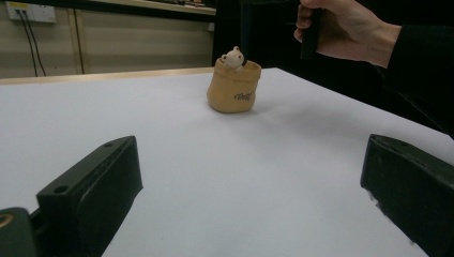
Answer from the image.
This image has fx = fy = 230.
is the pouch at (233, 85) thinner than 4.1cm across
Nope.

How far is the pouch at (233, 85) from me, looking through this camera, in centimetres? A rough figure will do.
36cm.

